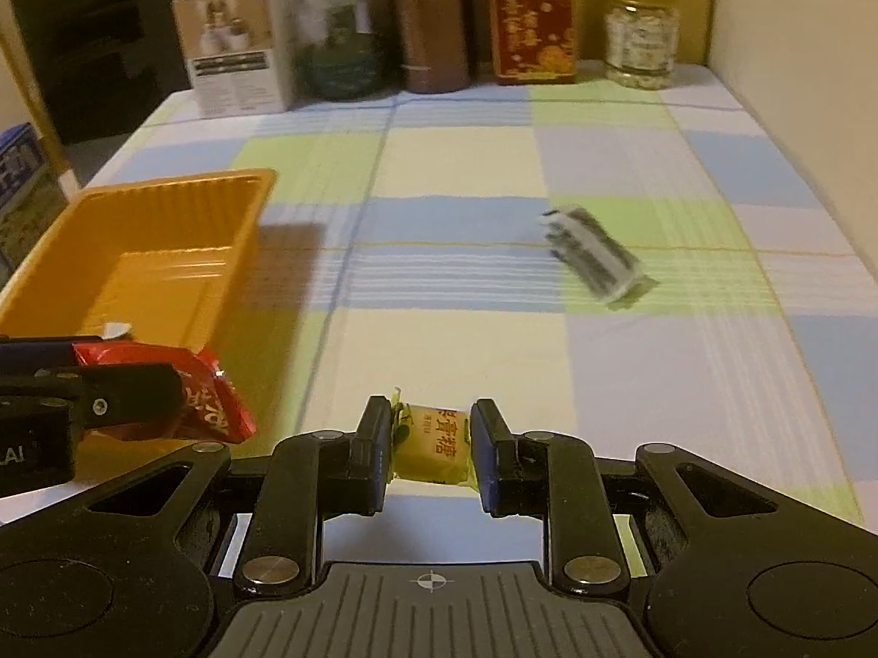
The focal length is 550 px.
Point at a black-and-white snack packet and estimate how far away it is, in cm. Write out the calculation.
Pixel: (594, 250)
Endpoints: (572, 271), (609, 233)
Span in the image = sqrt((609 - 572)^2 + (271 - 233)^2) = 53 px
Physical span: about 4.0 cm
Depth = focal length * physical span / span in the image = 550 * 4.0 / 53 = 41.5 cm
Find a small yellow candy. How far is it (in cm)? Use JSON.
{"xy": [430, 442], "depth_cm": 12.9}
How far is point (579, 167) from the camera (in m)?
0.524
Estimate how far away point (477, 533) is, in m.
0.268
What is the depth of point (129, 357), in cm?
16.9
